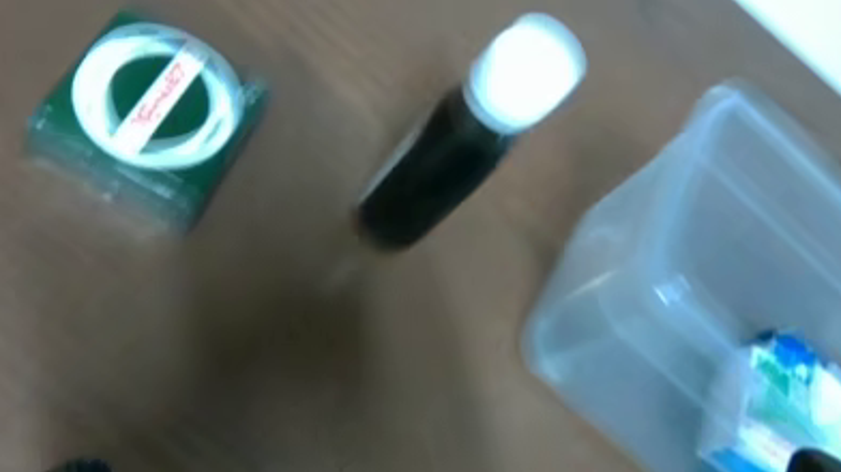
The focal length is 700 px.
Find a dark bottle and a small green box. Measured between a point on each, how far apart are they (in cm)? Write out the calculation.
Dark bottle: at (528, 65), depth ~ 23.1 cm
Small green box: at (157, 93), depth ~ 25.8 cm
Gap across the image ~ 13.4 cm
Depth gap = 25.8 - 23.1 = 2.7 cm
Distance = sqrt(gap across the image**2 + depth gap**2) = sqrt(13.4**2 + 2.7**2) = 13.7 cm
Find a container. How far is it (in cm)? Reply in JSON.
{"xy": [734, 247], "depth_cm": 36.1}
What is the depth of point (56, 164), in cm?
25.4
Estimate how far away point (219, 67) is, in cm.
27.7
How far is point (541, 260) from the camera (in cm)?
35.3
